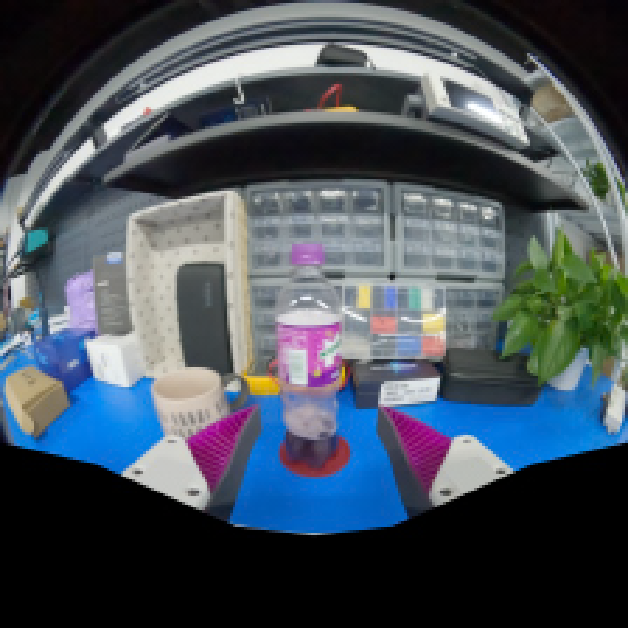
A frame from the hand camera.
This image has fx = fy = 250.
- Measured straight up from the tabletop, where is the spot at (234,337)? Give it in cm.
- ~10.6 centimetres
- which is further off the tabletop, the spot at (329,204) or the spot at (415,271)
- The spot at (329,204)
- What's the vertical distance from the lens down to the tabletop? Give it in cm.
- ~22.7 centimetres
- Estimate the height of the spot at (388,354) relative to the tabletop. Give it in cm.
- ~6.8 centimetres
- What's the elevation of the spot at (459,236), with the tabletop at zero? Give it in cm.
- ~28.3 centimetres
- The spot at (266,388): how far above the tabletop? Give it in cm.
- ~1.7 centimetres
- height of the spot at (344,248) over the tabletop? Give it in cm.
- ~24.5 centimetres
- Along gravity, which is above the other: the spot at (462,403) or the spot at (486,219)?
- The spot at (486,219)
